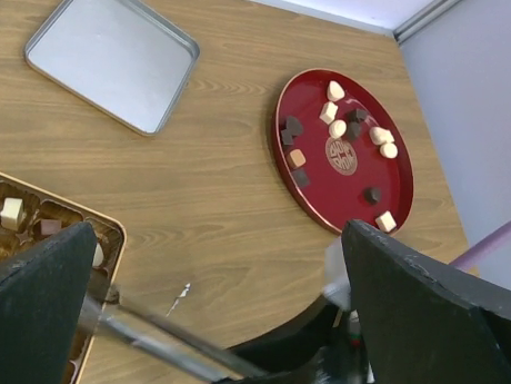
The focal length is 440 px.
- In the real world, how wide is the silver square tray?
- 0.189 metres
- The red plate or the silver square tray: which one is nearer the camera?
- The silver square tray
